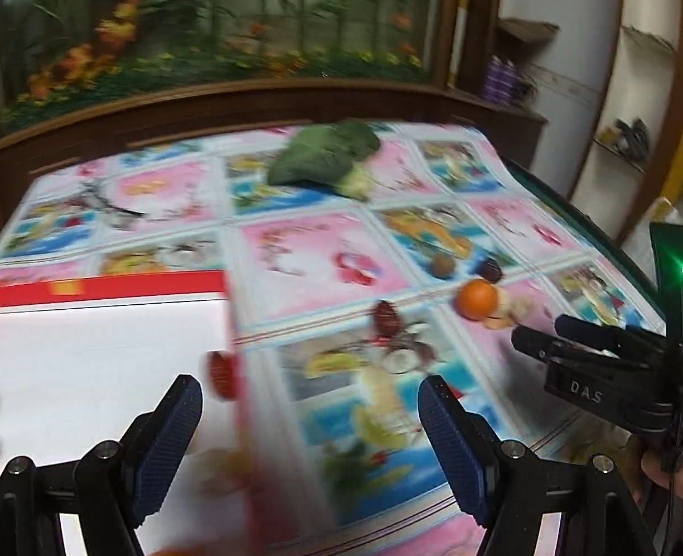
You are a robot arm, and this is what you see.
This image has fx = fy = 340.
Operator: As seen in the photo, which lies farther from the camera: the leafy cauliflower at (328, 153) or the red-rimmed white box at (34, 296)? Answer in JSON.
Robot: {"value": "leafy cauliflower"}
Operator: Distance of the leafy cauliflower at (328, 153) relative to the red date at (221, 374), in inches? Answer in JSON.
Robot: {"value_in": 10.2}
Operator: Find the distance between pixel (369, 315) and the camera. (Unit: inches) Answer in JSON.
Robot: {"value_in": 9.7}
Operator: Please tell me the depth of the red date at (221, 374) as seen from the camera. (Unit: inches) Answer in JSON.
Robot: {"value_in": 7.0}
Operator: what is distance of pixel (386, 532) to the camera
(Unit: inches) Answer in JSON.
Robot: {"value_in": 5.4}
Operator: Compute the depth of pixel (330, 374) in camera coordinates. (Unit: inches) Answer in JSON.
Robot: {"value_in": 8.1}
